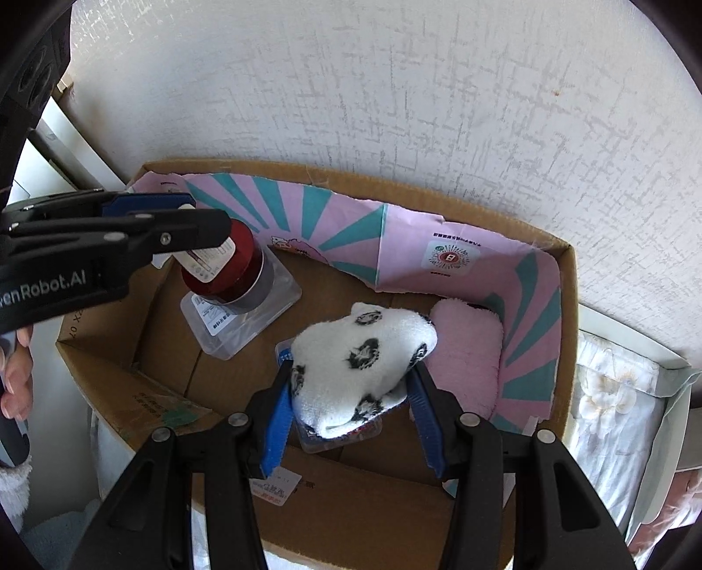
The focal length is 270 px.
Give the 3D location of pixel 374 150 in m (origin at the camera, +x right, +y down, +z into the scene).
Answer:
(0.013, -0.082, 0.137)

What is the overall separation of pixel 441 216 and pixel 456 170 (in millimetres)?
29

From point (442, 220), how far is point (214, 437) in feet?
0.49

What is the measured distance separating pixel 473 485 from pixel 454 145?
13.7 cm

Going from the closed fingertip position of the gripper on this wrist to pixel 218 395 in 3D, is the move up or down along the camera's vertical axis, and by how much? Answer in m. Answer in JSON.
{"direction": "down", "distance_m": 0.052}

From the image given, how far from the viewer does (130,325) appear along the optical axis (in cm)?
20.0

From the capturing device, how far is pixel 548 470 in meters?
0.05

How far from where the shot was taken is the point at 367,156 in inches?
5.64

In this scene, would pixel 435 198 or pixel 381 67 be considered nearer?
pixel 381 67

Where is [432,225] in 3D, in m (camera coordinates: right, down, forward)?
(0.048, -0.042, 0.150)

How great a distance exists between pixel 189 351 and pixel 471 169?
0.27 metres

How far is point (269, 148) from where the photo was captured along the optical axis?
6.27 inches

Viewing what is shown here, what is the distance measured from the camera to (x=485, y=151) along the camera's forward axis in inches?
4.22

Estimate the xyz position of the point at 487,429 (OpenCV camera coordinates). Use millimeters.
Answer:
(40, 39, 65)

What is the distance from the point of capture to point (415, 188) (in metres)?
0.14

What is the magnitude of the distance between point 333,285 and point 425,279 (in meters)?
0.08

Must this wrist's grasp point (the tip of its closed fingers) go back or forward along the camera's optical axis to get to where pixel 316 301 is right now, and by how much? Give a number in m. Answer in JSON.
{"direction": "forward", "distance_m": 0.104}

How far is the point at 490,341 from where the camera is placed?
18.3 centimetres

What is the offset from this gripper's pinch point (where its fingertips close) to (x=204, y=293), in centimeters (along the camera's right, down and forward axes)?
(-9.6, -3.8, 2.7)

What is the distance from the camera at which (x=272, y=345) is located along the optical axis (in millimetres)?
224

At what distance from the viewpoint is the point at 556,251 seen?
0.428 feet

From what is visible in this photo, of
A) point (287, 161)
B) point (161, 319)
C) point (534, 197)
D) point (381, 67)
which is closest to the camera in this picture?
point (381, 67)

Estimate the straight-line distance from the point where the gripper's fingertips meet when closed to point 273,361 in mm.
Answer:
114

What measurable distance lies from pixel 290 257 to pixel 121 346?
198 mm

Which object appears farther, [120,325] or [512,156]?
[120,325]

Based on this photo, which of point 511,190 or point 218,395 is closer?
point 511,190

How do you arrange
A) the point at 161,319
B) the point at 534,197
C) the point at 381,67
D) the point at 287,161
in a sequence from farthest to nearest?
the point at 161,319 > the point at 287,161 > the point at 534,197 > the point at 381,67
